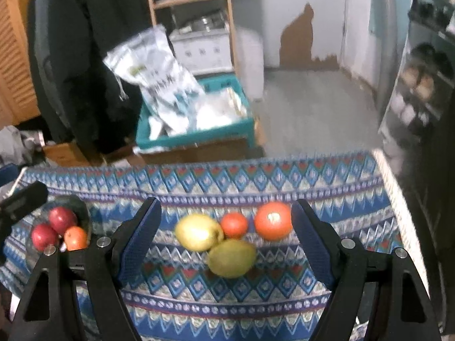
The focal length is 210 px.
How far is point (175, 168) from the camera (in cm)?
42.6
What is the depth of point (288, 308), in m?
0.232
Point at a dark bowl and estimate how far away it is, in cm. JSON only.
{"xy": [79, 204], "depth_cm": 35.9}
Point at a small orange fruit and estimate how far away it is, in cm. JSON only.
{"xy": [233, 225], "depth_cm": 31.4}
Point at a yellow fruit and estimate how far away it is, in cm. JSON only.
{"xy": [198, 232], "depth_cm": 28.7}
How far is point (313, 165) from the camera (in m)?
0.394
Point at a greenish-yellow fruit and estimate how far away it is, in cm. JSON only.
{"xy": [232, 257], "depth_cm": 25.8}
